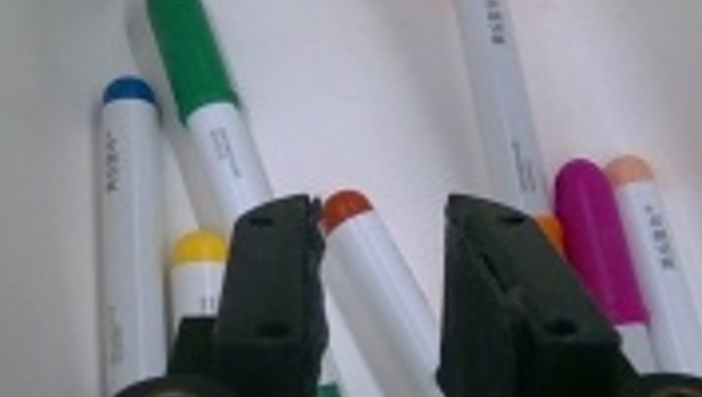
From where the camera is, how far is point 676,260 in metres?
0.225

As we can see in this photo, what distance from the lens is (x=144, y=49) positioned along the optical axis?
0.243m

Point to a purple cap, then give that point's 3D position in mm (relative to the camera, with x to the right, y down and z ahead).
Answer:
(596,240), at (62, 11, 223)

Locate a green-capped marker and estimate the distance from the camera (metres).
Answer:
[204,121], 0.226 metres

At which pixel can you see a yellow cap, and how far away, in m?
(200, 256), 0.210 m

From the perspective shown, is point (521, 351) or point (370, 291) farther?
point (370, 291)

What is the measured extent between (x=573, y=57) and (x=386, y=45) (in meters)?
0.056

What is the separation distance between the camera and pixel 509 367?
78 mm

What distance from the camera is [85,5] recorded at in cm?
23.3

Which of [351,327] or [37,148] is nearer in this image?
[37,148]

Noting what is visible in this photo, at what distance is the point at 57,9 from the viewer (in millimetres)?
215

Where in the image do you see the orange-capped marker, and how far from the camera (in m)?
[382, 283], 0.219 m

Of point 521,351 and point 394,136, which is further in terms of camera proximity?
point 394,136

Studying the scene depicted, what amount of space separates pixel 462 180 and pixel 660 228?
0.054 m

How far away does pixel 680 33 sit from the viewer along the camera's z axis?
0.777 feet

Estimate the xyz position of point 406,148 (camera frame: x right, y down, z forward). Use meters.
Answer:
(0.015, -0.014, 0.246)

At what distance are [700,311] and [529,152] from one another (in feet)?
0.199

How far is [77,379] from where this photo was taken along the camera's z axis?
0.612 feet

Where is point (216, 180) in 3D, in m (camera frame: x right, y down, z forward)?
(-0.035, -0.005, 0.222)

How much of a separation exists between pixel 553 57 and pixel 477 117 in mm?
36

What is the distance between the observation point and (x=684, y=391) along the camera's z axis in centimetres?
7.2
